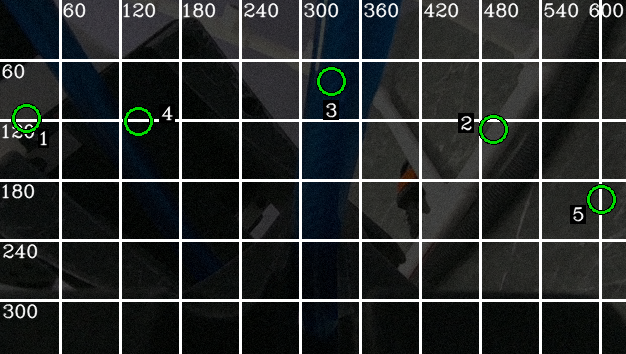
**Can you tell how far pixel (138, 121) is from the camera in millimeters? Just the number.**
160

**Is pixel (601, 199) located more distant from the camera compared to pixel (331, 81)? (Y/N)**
Y

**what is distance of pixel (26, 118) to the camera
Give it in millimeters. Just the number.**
163

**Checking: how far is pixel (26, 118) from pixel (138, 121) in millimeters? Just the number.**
42

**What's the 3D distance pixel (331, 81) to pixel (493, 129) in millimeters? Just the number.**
403

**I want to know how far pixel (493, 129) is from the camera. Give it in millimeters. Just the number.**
438

